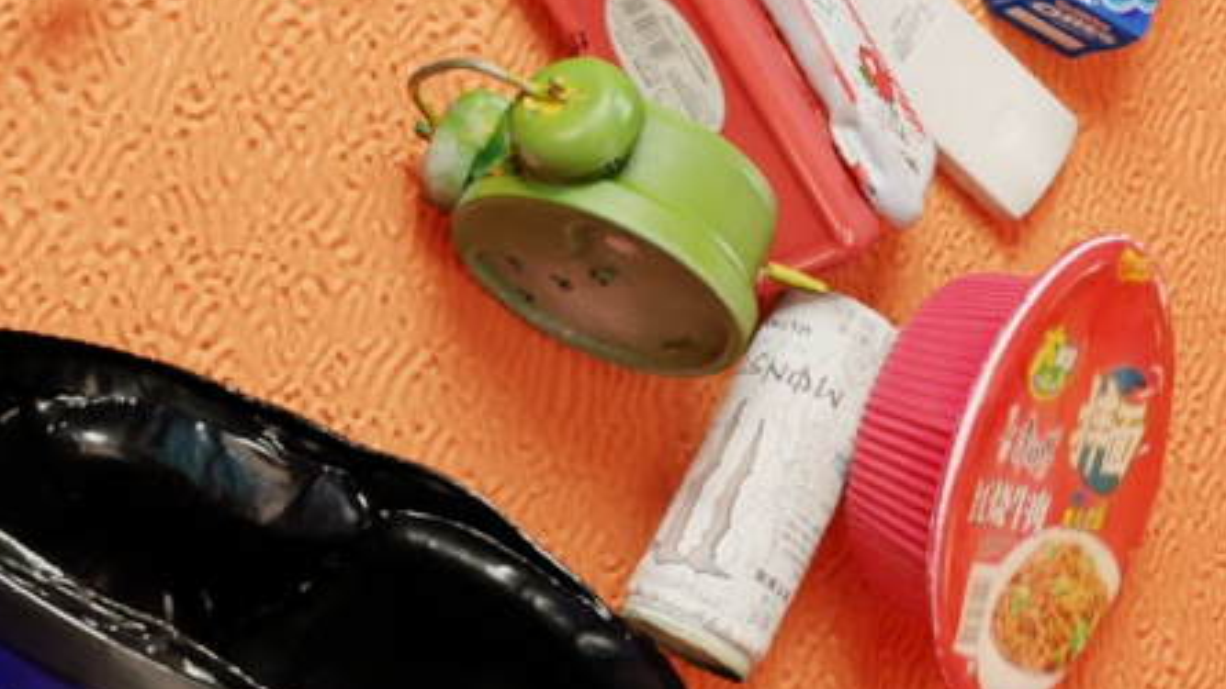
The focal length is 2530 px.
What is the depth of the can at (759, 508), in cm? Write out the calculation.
Edge pixels: (854, 298), (676, 655)
Real span ≈ 15.3 cm
Apparent span = √((854 - 676)² + (655 - 298)²) = 399 px
Distance from the camera = focal length × real span / apparent span = 2530 × 15.3 / 399 = 97.0 cm
